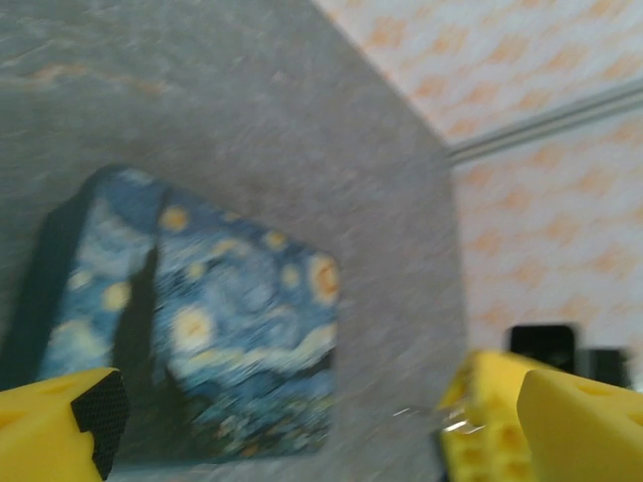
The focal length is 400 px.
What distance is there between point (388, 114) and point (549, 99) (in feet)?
1.04

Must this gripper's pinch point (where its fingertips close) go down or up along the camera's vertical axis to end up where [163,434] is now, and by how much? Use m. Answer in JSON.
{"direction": "down", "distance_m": 0.049}

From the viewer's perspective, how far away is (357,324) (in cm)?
42.5

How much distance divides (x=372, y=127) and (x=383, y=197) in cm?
10.1

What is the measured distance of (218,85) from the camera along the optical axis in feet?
1.11

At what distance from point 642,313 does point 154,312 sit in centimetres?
67.6

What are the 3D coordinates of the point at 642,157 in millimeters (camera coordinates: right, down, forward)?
(518, -135, 622)

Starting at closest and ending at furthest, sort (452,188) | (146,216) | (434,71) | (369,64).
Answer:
(146,216) < (369,64) < (434,71) < (452,188)

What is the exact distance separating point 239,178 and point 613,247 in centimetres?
60.4

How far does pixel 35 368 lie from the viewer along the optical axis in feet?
0.48

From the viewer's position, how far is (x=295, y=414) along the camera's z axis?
23.3cm

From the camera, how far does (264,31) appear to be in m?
0.40

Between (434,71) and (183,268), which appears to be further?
(434,71)

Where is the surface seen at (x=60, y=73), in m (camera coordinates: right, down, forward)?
(-0.156, -0.103, 0.239)

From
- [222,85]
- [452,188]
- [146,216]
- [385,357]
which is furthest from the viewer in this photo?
[452,188]

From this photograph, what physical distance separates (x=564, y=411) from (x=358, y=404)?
34.8 cm

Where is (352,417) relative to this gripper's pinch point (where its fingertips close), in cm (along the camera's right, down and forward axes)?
(3.4, 13.9, 29.6)

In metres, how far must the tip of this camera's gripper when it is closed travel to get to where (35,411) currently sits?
0.06

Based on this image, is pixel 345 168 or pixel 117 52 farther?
pixel 345 168

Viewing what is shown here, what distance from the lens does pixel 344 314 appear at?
411 mm

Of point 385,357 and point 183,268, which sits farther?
point 385,357

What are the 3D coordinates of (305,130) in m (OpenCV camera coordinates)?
(-0.011, -0.119, 0.421)

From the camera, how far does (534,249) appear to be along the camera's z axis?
69.2 centimetres

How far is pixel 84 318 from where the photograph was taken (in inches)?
6.14

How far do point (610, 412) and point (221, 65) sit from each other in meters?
0.36

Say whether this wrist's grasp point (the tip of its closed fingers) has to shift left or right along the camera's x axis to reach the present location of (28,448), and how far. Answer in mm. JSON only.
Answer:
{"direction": "left", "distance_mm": 49}

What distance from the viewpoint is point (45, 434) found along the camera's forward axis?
6.8 cm
